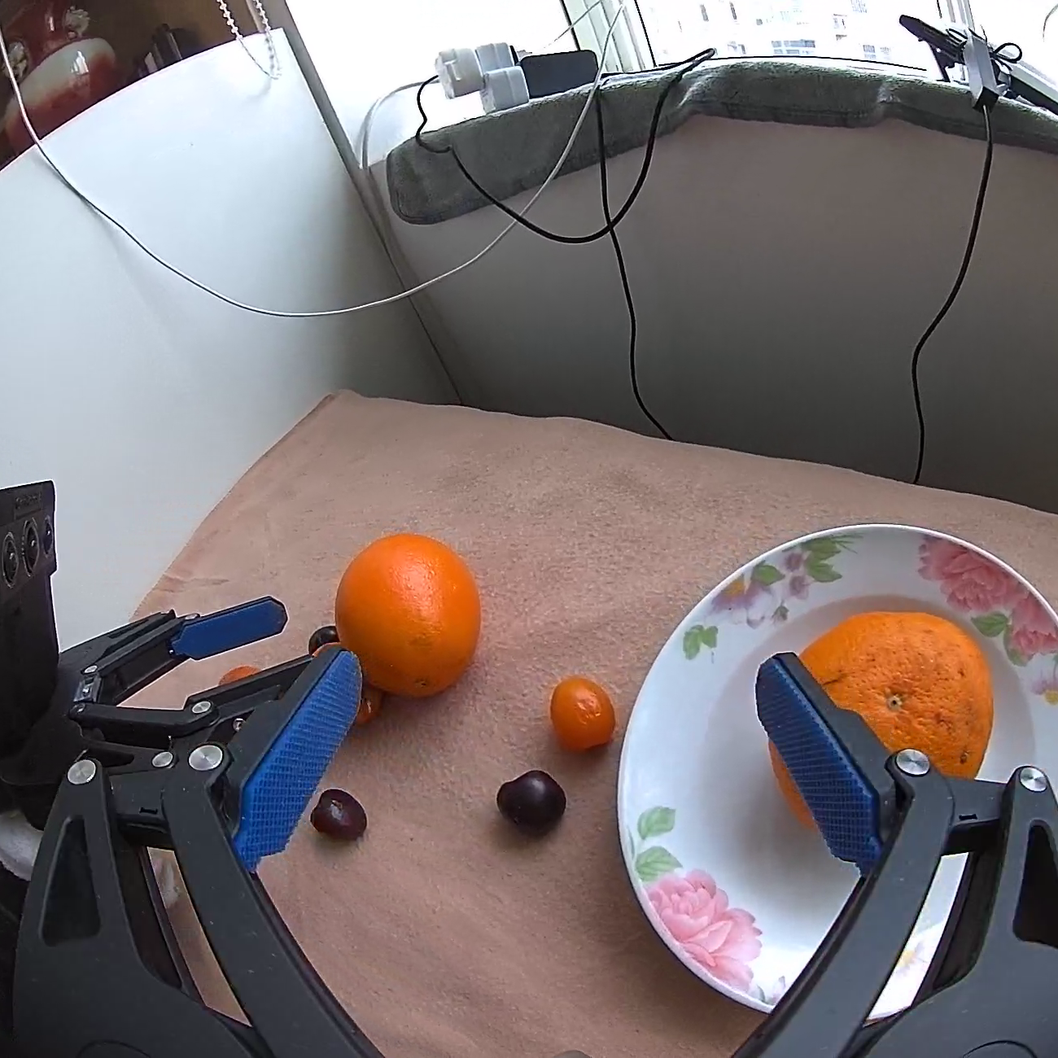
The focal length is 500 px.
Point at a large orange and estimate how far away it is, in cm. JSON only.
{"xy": [408, 611], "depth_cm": 18.4}
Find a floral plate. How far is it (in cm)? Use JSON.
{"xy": [650, 782], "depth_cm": 14.2}
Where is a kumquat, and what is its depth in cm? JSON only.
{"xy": [583, 713], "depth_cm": 17.2}
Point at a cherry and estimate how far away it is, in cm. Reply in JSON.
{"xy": [530, 800], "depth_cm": 15.6}
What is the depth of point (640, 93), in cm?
23.7
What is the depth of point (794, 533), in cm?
21.5
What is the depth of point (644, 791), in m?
0.140
